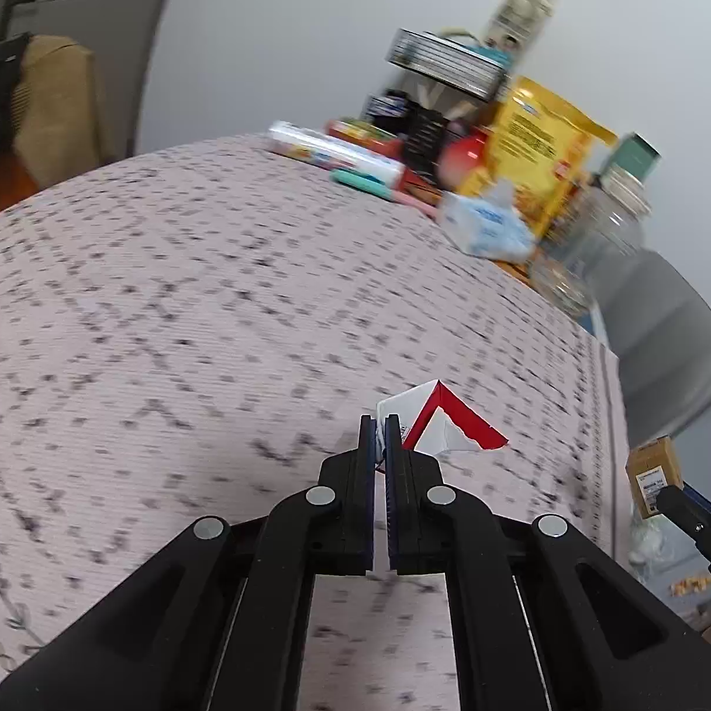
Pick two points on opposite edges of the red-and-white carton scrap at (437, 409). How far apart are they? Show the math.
Physical size ≈ 3.1 cm
Endpoints: (435, 380), (442, 453)
Apparent size = √((442 − 435)² + (453 − 380)²) = 73 px
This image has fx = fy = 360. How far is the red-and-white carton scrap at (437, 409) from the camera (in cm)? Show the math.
Distance = focal length × physical size ÷ apparent size = 360 × 3.1 ÷ 73 = 15.3 cm
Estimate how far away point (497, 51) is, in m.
0.59
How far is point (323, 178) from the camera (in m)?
0.47
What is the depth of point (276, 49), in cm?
86.4
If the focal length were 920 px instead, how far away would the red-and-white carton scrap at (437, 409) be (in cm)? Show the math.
Distance = focal length × physical size ÷ apparent size = 920 × 3.1 ÷ 73 = 39.1 cm
